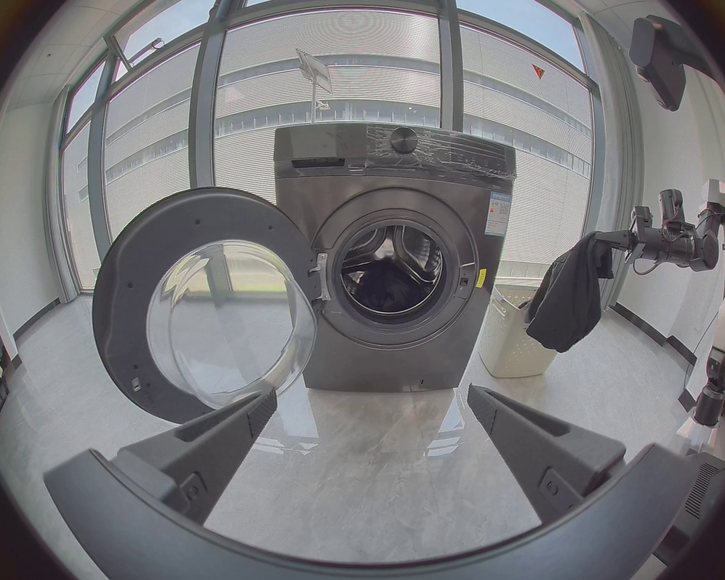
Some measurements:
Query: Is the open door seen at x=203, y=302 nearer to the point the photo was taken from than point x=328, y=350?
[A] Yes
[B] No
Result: [A] Yes
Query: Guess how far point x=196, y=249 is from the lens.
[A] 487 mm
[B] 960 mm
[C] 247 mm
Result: [C] 247 mm
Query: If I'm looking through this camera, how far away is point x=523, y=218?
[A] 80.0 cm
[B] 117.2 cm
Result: [B] 117.2 cm
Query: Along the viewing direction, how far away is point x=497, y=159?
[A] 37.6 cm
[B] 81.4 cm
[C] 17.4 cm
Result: [A] 37.6 cm
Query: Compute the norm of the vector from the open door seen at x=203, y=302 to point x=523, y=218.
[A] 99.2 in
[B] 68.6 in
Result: [B] 68.6 in
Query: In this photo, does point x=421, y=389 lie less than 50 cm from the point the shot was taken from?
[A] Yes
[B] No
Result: [B] No
